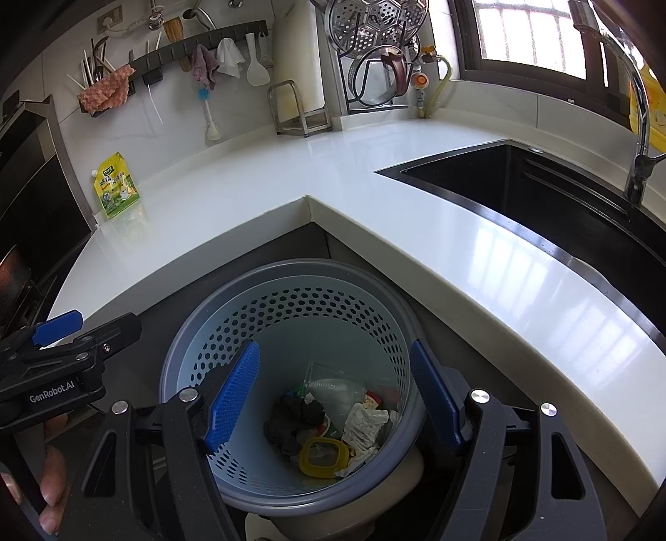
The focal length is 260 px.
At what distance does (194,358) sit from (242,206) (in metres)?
0.20

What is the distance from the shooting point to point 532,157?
1.225 feet

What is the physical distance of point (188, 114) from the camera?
1.796 ft

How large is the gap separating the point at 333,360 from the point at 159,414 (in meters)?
0.35

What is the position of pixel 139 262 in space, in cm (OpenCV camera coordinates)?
(-24.8, -2.7, 25.6)

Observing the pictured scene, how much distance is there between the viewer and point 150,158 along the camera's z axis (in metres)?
0.56

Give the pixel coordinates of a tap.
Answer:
(644,124)

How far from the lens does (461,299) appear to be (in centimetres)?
14.5

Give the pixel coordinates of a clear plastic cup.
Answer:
(333, 381)

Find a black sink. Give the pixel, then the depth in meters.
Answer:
(541,187), 0.385 meters

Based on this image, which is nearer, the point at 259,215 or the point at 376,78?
the point at 259,215

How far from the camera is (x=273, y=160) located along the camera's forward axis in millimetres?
454

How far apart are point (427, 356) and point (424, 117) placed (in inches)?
32.32

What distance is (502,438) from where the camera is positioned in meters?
0.05

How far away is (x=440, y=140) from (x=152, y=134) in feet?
2.53

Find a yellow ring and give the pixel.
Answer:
(324,457)

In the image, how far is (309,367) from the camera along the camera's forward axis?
1.389ft

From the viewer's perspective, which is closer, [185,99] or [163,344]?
[163,344]

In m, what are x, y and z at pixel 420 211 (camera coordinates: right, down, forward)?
(0.079, -0.067, 0.219)

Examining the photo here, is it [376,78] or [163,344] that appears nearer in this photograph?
[163,344]

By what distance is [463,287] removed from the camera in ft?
0.48
